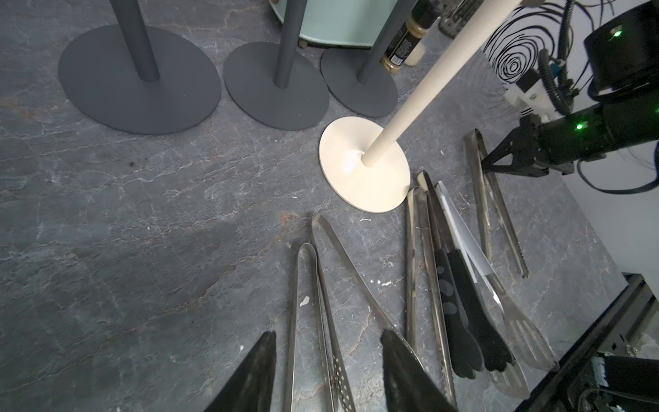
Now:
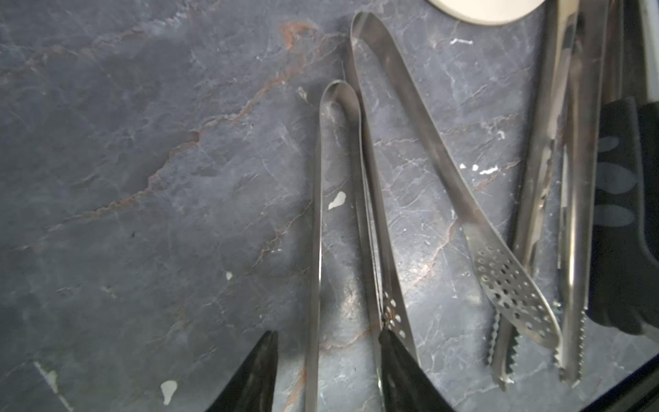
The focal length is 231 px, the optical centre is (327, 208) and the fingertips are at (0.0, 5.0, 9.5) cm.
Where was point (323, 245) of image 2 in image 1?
[296, 328]
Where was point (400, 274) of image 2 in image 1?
[341, 347]
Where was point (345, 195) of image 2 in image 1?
[309, 298]
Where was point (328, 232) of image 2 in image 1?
[299, 320]
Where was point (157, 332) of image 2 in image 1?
[194, 386]
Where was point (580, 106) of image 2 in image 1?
[426, 249]
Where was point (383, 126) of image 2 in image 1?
[329, 260]
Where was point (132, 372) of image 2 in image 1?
out of view
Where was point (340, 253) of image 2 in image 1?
[306, 333]
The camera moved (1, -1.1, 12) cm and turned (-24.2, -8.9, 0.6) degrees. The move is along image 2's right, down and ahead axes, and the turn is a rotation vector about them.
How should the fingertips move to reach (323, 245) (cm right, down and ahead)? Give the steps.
In image 1: (296, 328)
Lens distortion: small, but non-square pixels can throw off triangulation
Depth ≈ 12.1 cm
Right of the camera = (x - centre x) · depth / focal length = (323 - 327) · 12.1 / 231 = -0.2 cm
Down from the camera = (y - centre y) · depth / focal length = (245 - 208) · 12.1 / 231 = 1.9 cm
From the fingertips = (right, down, depth) - fingertips = (-0.2, 1.9, 12.1) - (0.0, 5.0, 9.5) = (-0.2, -3.1, 2.6) cm
Would closing now pinch that exact spot? no
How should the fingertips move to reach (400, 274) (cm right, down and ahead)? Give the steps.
In image 1: (341, 347)
Lens distortion: small, but non-square pixels can throw off triangulation
Depth ≈ 13.1 cm
Right of the camera ≈ 4.1 cm
Down from the camera ≈ 3.5 cm
From the fingertips = (right, down, depth) - fingertips = (4.1, 3.5, 13.1) - (0.0, 5.0, 9.5) = (4.1, -1.5, 3.6) cm
Would closing now pinch that exact spot? no
